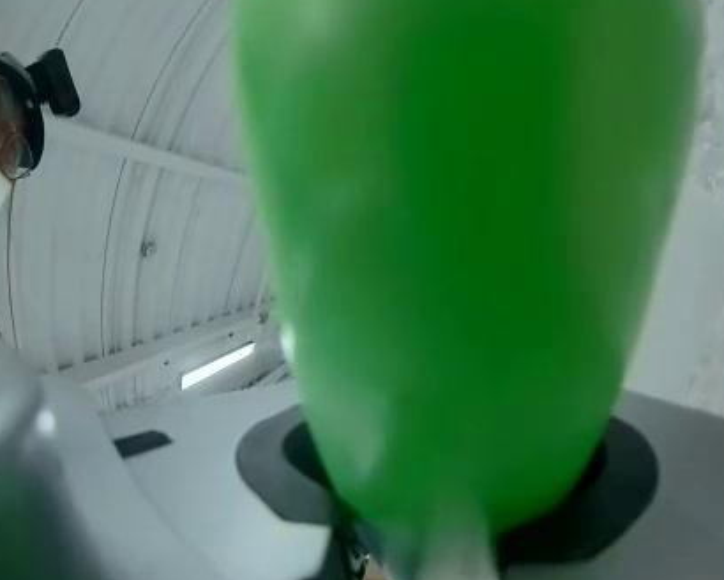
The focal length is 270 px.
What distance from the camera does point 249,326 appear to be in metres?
3.73

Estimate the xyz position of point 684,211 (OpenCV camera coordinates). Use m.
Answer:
(0.741, -0.148, 0.313)

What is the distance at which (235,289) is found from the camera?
3475mm

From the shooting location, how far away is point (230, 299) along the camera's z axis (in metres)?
3.47

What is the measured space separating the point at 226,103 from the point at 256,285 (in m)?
2.38

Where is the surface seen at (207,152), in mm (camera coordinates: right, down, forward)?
(-1428, -1107, 2144)

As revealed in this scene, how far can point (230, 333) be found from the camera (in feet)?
11.88

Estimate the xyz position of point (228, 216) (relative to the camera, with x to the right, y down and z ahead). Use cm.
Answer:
(-144.3, -71.4, 279.6)

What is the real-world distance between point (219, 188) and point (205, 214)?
0.29 metres

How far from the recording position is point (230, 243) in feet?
9.91

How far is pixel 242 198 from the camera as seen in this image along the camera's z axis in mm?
2822

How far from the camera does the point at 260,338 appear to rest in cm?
397.7

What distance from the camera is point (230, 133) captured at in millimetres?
2207

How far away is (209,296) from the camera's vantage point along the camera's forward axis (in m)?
3.11
